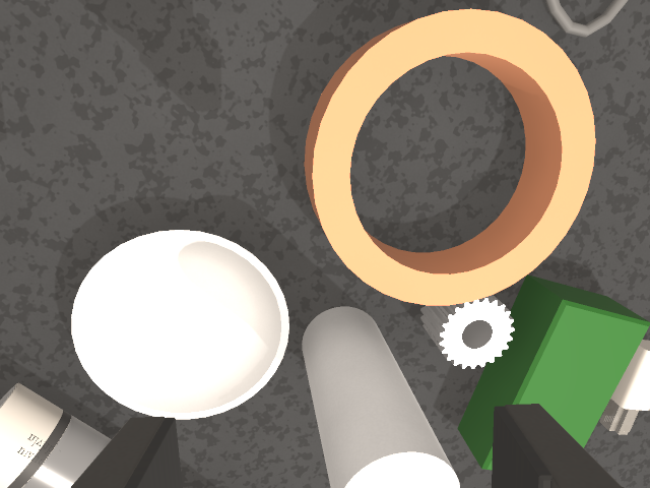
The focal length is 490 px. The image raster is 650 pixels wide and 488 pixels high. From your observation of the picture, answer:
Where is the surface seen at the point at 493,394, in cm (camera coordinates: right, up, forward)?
(7.3, -6.5, 21.4)

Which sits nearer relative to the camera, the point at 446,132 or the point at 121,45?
the point at 121,45

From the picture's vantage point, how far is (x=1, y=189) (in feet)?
0.564

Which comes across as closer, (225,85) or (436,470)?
(436,470)

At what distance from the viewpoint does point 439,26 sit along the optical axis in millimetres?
154

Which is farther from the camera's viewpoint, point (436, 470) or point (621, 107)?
point (621, 107)

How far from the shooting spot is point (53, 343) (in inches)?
7.56

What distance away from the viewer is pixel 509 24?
15.7cm

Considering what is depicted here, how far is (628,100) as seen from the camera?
7.72 inches

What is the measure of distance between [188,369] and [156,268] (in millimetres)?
45

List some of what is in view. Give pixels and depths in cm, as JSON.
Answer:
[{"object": "plug", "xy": [630, 392], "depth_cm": 22.6}, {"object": "bowl", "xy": [180, 324], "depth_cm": 19.3}, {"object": "block", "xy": [555, 361], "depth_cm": 19.6}, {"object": "cylinder", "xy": [368, 409], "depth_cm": 14.3}, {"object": "gear", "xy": [475, 336], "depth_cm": 20.3}, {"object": "battery", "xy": [43, 442], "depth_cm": 17.6}]

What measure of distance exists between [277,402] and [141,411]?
0.185 ft

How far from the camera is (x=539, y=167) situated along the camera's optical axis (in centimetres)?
18.7

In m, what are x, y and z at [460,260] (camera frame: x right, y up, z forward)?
(0.053, -0.007, 0.192)

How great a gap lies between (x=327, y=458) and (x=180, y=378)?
81mm

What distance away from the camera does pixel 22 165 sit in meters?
0.170

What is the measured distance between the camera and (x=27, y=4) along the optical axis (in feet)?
0.512

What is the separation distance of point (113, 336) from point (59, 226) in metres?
0.045
